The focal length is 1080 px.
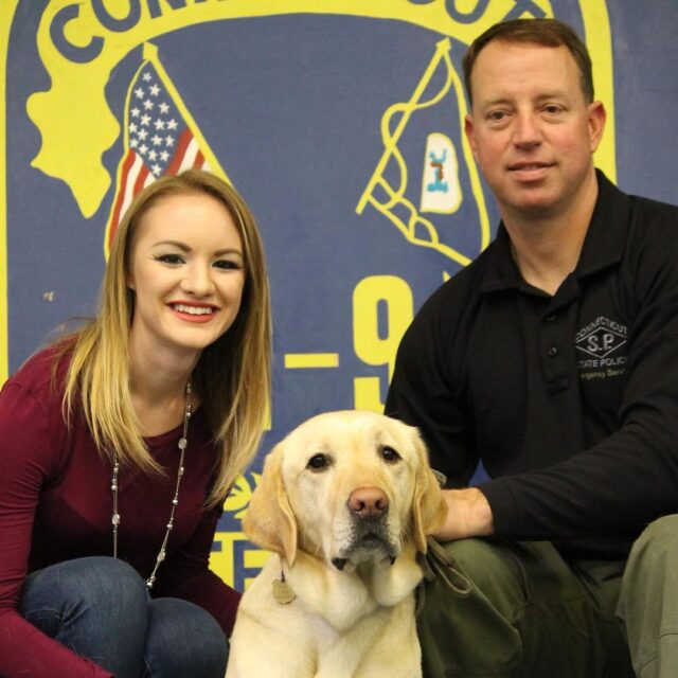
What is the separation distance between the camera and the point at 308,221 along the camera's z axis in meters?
3.24

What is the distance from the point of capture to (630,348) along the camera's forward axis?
7.49 ft

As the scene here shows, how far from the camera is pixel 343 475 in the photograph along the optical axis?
6.47 ft

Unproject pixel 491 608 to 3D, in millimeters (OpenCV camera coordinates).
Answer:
(287, 510, 2049)

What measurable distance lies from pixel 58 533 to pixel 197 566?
372 millimetres

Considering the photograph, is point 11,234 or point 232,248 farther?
point 11,234

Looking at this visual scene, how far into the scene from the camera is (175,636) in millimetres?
2295

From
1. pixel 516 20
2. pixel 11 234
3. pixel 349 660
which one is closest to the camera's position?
pixel 349 660

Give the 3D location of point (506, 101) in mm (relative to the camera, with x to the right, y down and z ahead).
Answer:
(385, -546, 2488)

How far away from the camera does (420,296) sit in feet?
10.6

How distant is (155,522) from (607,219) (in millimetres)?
1208

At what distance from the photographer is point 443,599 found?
82.3 inches

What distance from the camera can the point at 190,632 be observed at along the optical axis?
7.63 ft

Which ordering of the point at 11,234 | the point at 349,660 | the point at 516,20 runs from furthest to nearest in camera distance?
the point at 11,234 > the point at 516,20 > the point at 349,660

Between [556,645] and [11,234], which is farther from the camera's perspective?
[11,234]

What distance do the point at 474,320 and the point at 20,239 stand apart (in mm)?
1445

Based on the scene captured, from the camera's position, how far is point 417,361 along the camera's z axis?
2564 millimetres

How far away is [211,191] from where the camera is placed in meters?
2.38

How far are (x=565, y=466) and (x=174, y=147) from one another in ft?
5.57

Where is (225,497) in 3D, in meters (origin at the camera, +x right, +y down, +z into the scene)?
(-0.26, 0.36, 2.47)

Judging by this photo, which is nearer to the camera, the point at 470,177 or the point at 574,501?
the point at 574,501

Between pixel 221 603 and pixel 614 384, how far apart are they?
105cm

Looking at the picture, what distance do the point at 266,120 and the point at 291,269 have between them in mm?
455
